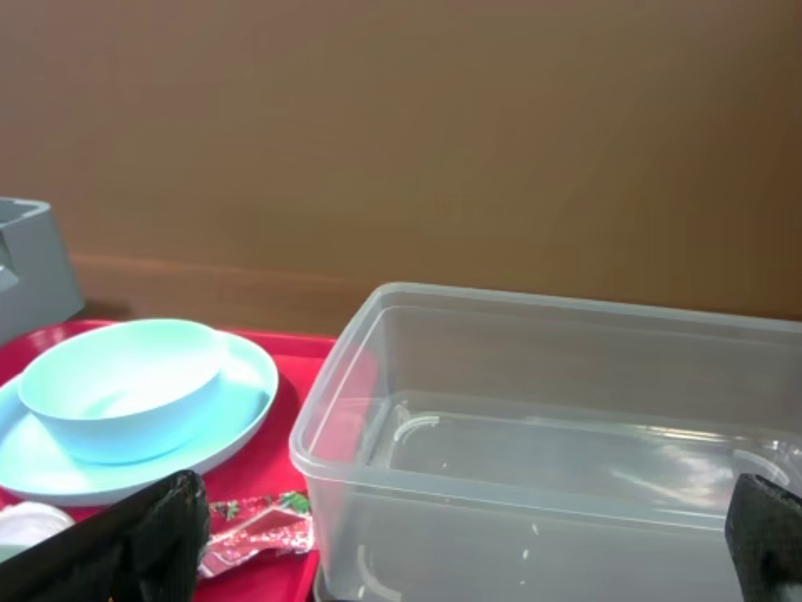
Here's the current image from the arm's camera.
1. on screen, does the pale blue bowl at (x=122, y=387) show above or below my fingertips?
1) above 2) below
1) above
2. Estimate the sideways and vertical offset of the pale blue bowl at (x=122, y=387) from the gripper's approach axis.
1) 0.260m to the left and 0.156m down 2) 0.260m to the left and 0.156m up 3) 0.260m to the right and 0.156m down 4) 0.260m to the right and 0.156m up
1) 0.260m to the left and 0.156m down
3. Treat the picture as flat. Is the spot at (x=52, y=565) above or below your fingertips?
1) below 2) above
1) below
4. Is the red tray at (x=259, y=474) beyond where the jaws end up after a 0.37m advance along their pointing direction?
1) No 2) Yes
1) No
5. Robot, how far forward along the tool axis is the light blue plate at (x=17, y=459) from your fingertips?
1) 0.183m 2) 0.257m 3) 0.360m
1) 0.183m
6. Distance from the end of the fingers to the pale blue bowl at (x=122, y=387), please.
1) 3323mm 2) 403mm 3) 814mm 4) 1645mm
2) 403mm
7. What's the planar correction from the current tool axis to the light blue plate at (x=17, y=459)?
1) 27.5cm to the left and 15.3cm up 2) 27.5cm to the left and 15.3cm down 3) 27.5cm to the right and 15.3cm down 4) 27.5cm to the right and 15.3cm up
2) 27.5cm to the left and 15.3cm down
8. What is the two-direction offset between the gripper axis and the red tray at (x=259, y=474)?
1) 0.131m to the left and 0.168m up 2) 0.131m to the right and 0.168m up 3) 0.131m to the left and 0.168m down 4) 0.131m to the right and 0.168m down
3) 0.131m to the left and 0.168m down
